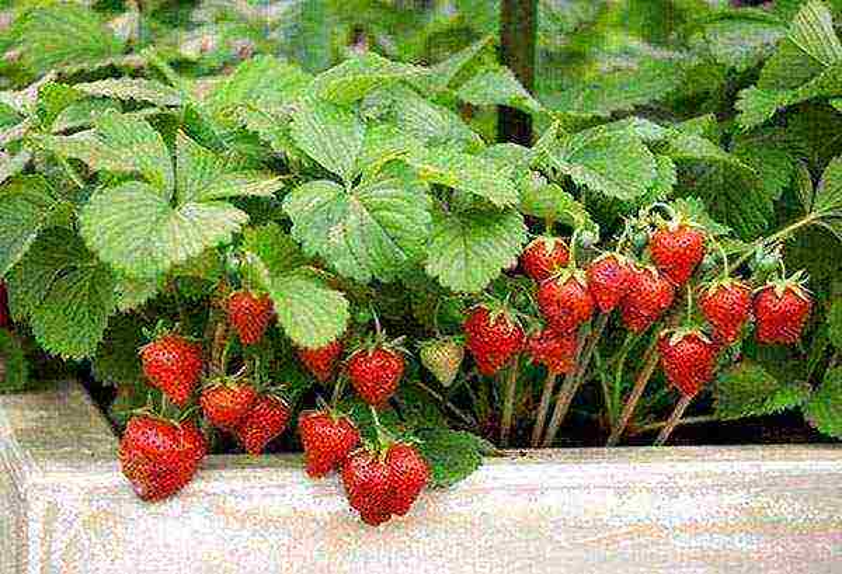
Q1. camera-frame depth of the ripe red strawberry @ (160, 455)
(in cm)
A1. 104.0 cm.

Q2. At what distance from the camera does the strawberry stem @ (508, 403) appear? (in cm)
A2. 114.7 cm.

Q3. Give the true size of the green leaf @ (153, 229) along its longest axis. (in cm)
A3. 6.9 cm.

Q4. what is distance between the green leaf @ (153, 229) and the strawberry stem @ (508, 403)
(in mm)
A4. 237 mm.

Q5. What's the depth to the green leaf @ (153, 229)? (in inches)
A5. 39.1 in.

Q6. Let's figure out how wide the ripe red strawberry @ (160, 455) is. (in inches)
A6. 1.5 in.

